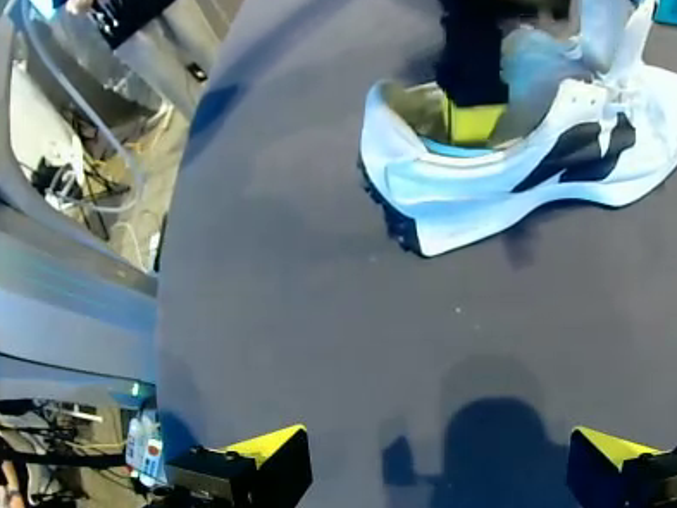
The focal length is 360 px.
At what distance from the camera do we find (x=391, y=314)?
0.26 metres

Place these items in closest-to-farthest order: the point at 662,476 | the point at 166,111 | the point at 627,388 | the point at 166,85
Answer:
1. the point at 662,476
2. the point at 627,388
3. the point at 166,85
4. the point at 166,111

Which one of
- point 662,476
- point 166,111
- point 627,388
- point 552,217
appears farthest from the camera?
point 166,111

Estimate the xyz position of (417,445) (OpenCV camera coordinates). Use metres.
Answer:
(0.048, 0.128, 0.215)

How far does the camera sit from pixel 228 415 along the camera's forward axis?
0.930 feet

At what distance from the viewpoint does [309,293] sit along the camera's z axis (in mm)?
290

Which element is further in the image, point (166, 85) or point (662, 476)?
point (166, 85)

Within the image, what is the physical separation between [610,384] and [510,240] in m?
0.13

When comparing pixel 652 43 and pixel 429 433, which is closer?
pixel 429 433

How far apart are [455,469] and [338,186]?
245 millimetres

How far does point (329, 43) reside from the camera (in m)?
0.42

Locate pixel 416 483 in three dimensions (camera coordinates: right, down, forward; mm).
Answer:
(45, 154, 206)

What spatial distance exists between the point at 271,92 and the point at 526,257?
0.36 m

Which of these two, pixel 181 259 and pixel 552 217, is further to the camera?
pixel 181 259

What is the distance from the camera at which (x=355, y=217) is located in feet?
0.98

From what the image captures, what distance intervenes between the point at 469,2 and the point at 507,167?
0.321 ft

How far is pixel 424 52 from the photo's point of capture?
0.35 metres

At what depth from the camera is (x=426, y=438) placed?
215 millimetres

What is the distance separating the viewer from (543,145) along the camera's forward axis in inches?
6.83

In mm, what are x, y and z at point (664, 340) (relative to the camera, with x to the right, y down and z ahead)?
(218, 54, 167)

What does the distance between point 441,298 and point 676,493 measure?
0.21m

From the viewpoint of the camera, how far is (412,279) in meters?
0.26

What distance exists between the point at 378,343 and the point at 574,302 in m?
0.14
